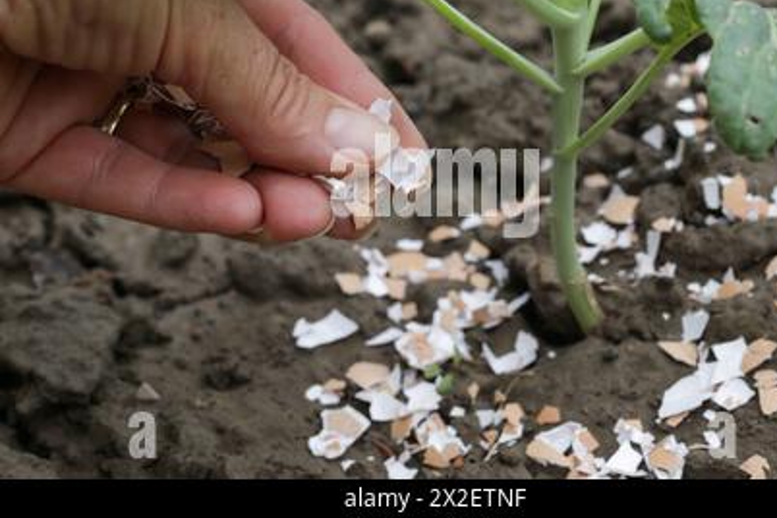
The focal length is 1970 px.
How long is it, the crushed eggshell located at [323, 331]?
1.7 cm.

